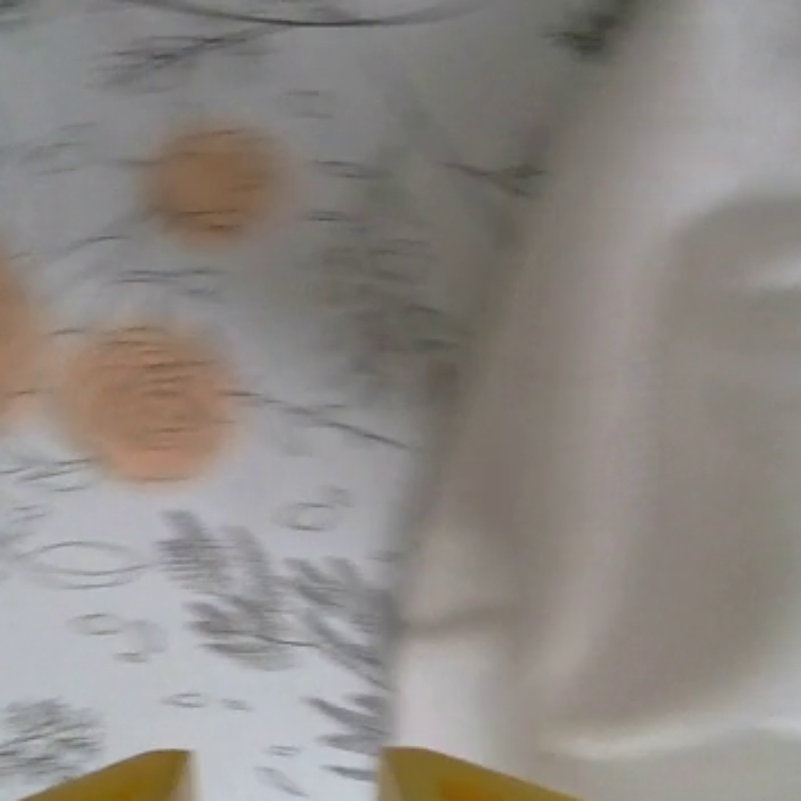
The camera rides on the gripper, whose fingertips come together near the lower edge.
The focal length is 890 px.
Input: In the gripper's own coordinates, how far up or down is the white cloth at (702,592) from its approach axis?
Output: down: 2.2 cm
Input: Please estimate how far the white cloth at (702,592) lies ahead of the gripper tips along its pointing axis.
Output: 6.9 cm
